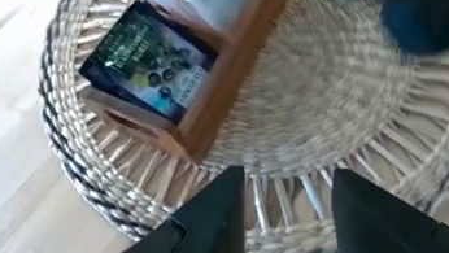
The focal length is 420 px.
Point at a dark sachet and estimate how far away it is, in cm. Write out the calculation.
Pixel: (148, 62)
Edge pixels: (105, 36), (196, 92)
Apparent span = sqrt((196 - 105)**2 + (92 - 36)**2) = 107 px
Real span ~ 7.3 cm
Depth = focal length * real span / apparent span = 420 * 7.3 / 107 = 28.7 cm
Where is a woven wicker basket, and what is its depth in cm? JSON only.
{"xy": [345, 105], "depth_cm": 31.9}
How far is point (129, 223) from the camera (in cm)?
29.9
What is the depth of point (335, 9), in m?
0.36
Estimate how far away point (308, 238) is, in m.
0.28
